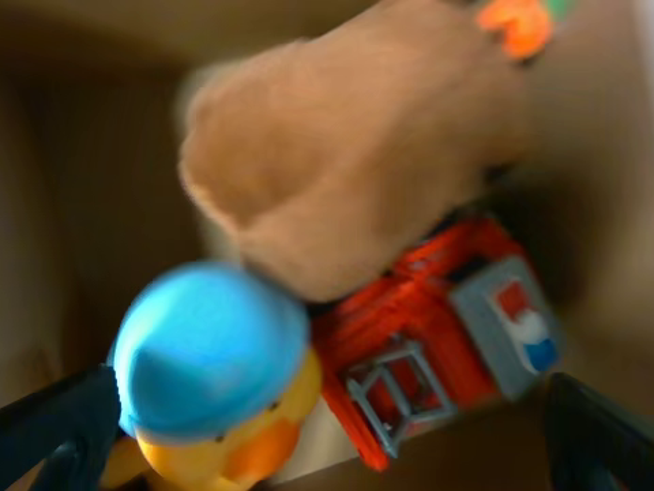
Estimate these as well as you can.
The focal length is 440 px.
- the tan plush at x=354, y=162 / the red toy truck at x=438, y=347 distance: 6.0 centimetres
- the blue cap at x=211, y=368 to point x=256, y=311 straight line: 1.9 centimetres
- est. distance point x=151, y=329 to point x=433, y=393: 8.3 centimetres
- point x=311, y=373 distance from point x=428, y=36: 10.0 centimetres
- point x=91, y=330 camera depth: 17.7 centimetres
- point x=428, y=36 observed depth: 11.7 centimetres
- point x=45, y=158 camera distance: 17.1 centimetres
